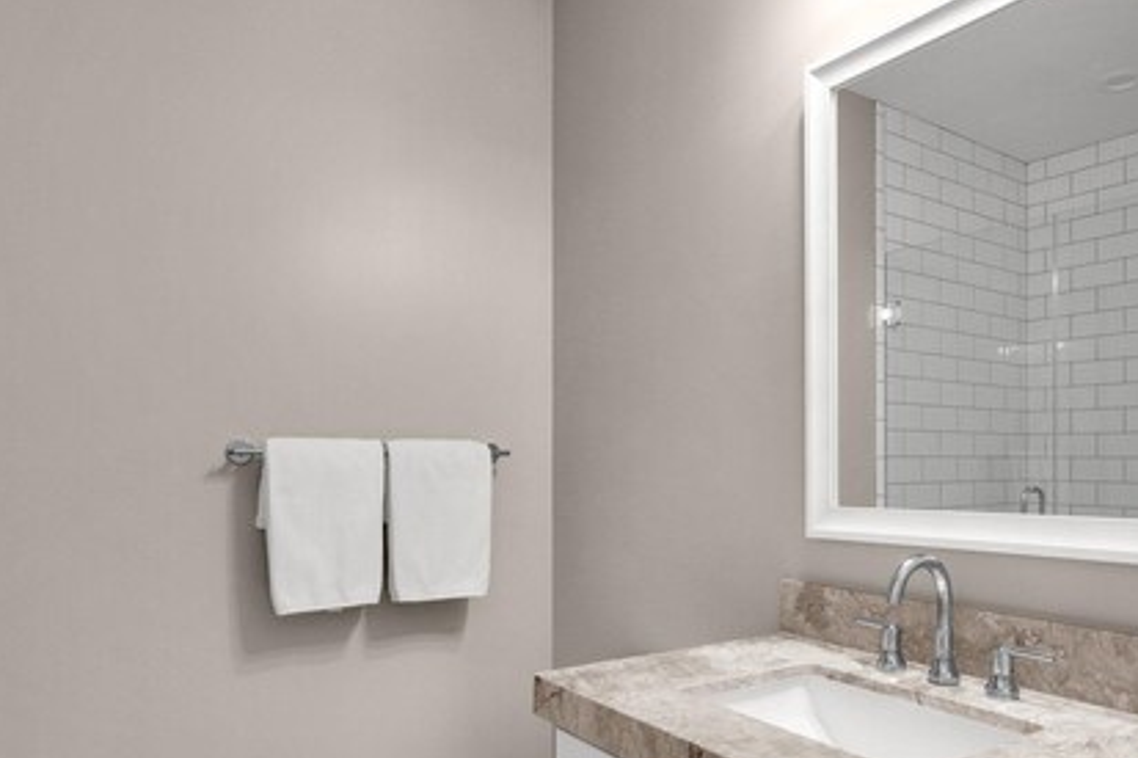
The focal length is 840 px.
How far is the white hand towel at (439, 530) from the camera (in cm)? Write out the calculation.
Endpoints: (439, 438), (439, 601)
Actual size ≈ 39.4 cm
Size in the image = 601 - 438 = 163 px
Distance from the camera = focal length * actual size / size in the image = 840 * 39.4 / 163 = 203.0 cm
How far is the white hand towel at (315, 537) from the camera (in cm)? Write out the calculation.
Endpoints: (322, 437), (322, 612)
Actual size ≈ 38.6 cm
Size in the image = 612 - 437 = 175 px
Distance from the camera = focal length * actual size / size in the image = 840 * 38.6 / 175 = 185.3 cm
